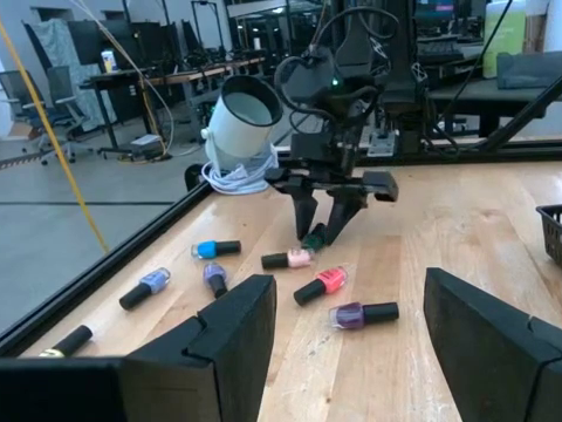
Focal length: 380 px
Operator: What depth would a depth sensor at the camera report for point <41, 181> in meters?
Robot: Approximately 4.05 metres.
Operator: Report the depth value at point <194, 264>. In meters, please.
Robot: Around 0.50 metres.
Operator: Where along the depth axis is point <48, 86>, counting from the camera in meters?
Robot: Roughly 3.84 metres from the viewpoint.
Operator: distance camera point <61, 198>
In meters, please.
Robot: Somewhere near 3.42 metres.
